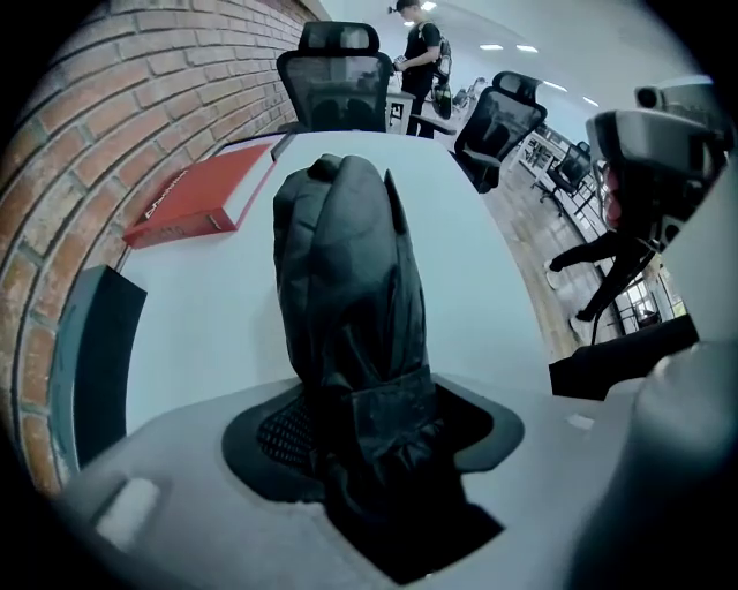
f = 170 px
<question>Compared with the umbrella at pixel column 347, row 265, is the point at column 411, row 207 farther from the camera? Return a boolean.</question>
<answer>True</answer>
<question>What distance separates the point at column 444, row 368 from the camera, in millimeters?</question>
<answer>123 millimeters</answer>
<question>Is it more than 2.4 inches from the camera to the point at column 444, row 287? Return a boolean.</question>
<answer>True</answer>
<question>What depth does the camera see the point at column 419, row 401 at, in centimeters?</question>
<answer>8.4 centimeters</answer>
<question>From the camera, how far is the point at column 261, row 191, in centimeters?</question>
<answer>19.9 centimeters</answer>
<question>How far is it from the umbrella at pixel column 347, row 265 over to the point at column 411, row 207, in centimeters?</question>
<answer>16.6 centimeters</answer>
